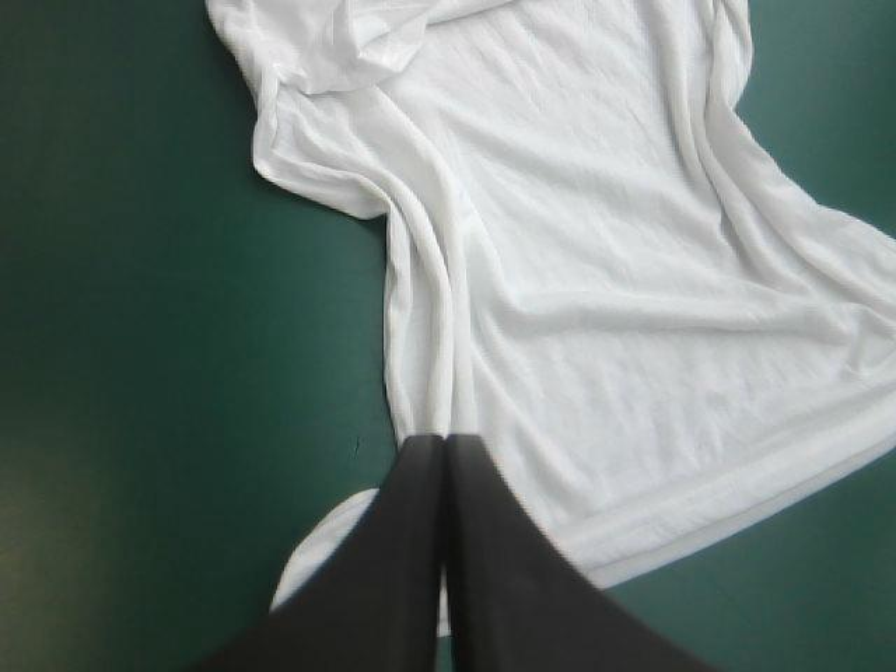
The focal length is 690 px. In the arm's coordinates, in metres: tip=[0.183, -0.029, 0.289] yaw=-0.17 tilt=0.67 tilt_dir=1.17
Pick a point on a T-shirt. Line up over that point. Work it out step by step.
T-shirt: at (602, 280)
Where the gripper would land: (365, 501)
Offset right in the image: about 0.131 m
Offset up in the image: about 0.115 m
Image right, in the arm's axes = (cos(yaw), sin(yaw)) = (cos(-0.17), sin(-0.17)) = (0.986, -0.169)
Image up, in the arm's axes = (-sin(yaw), cos(yaw)) = (0.169, 0.986)
Move = offset right * image right + offset up * image up = 0.131 * (0.986, -0.169) + 0.115 * (0.169, 0.986) = (0.149, 0.091) m
Goal = tip + move = (0.183, -0.029) + (0.149, 0.091) = (0.332, 0.062) m
Length of the move = sqrt(0.149^2 + 0.091^2) = 0.175 m
Lined up before the move (within 0.02 m)? 0.175 >= 0.02, so no
